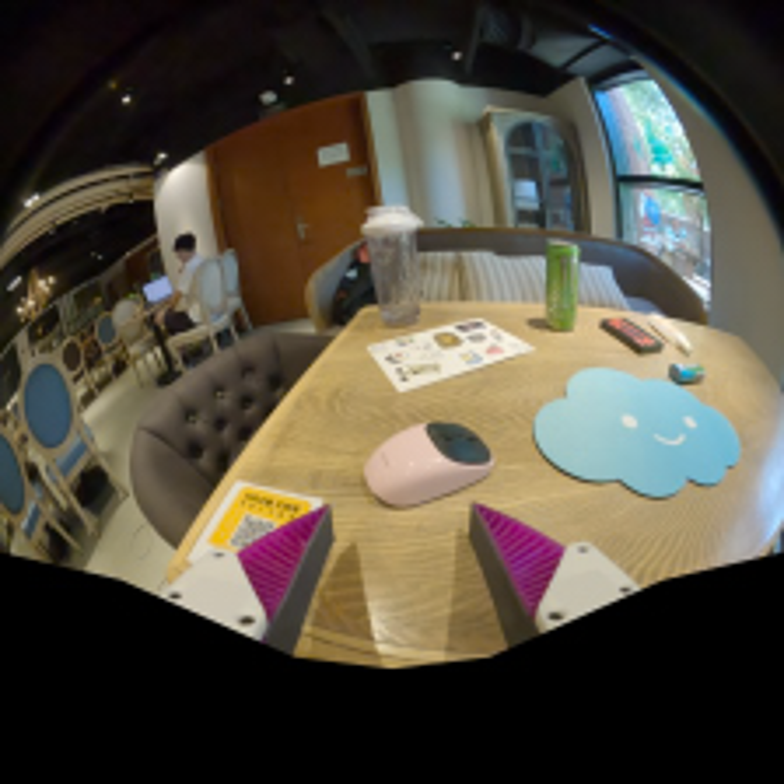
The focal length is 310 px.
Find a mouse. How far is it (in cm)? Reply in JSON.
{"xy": [421, 463], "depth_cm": 22.7}
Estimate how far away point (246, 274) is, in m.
2.99
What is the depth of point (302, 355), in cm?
75.4
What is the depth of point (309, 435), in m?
0.32
